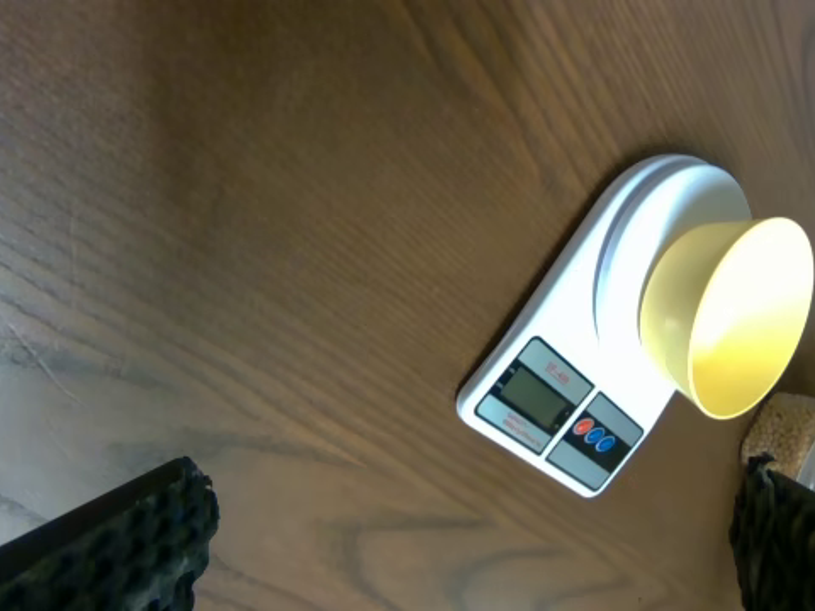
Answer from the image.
Right now, the bowl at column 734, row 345 is 31.7 cm from the gripper tips.
The gap from the gripper tips to the scale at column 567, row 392 is around 24.5 cm.
